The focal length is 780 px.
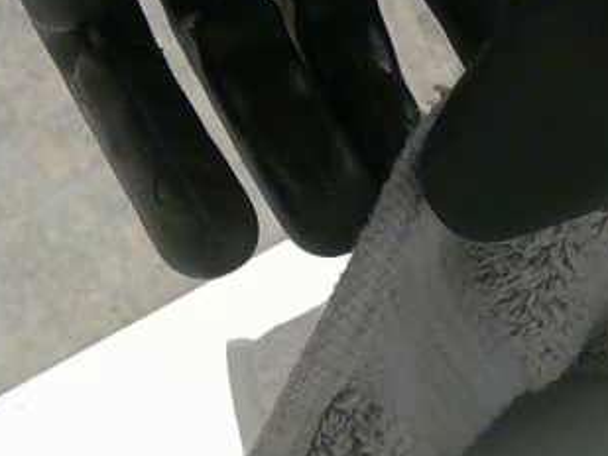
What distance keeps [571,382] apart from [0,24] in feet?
1.70

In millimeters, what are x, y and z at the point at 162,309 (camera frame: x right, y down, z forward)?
(-116, 69, 671)

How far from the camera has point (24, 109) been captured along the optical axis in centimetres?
63.6

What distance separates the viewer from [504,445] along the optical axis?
0.27 metres

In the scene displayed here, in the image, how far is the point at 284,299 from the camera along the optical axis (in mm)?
546

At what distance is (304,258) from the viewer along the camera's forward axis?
2.011ft

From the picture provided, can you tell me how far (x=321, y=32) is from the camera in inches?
5.68

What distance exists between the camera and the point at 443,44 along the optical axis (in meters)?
0.69

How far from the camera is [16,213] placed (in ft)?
2.13

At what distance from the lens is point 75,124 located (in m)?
0.65

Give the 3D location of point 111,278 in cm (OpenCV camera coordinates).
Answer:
(-15.7, 4.2, 67.1)

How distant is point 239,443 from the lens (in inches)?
15.23

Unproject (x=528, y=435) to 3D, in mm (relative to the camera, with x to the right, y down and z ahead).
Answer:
(80, 74, 264)
